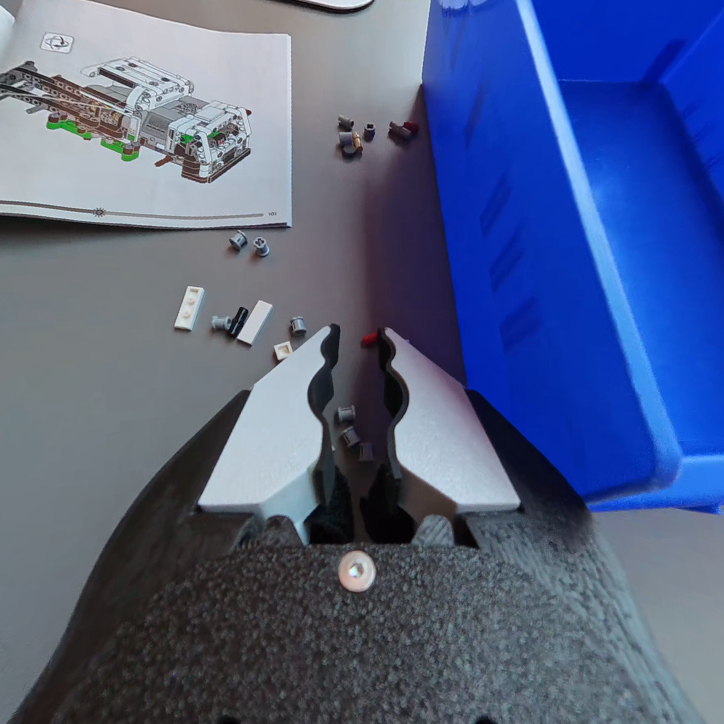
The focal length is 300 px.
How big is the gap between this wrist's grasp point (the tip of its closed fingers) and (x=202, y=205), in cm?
12.4

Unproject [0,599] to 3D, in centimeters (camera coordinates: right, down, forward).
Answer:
(-14.3, 9.4, 12.0)

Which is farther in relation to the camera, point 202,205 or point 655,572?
point 202,205

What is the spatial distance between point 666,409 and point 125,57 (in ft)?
1.270

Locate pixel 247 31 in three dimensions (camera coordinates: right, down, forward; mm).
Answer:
(-87, -251, 231)

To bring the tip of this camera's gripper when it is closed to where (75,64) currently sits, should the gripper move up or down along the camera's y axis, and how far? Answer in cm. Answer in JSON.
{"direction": "up", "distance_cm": 17.2}

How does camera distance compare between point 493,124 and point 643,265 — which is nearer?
point 493,124

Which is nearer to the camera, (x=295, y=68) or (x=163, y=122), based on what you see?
(x=163, y=122)

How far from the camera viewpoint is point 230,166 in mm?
190

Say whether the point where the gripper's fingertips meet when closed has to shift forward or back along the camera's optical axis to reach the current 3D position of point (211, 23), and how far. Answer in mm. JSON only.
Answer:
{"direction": "forward", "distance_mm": 79}

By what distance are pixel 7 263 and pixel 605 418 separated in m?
0.270

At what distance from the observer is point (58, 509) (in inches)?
5.15

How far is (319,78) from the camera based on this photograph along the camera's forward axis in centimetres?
22.0

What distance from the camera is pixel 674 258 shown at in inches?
7.20

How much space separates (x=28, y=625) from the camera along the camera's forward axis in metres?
0.118

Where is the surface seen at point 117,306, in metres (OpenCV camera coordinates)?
(-0.129, -0.029, 0.160)

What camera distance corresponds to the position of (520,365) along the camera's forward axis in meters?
0.098

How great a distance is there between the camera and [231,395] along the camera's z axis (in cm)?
14.9

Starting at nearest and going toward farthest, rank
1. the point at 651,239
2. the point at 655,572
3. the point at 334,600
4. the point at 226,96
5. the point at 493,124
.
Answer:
the point at 334,600 → the point at 493,124 → the point at 655,572 → the point at 651,239 → the point at 226,96

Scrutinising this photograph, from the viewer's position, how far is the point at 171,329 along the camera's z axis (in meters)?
0.157

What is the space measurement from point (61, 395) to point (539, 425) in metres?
0.203

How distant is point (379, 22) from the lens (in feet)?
0.794

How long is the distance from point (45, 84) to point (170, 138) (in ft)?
0.247

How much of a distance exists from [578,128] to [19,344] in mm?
362

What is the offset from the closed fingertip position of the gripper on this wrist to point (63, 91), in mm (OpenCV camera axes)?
(-180, -148, 31)

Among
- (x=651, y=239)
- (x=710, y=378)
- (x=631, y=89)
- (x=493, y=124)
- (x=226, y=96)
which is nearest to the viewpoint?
(x=493, y=124)

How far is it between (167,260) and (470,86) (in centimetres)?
17.0
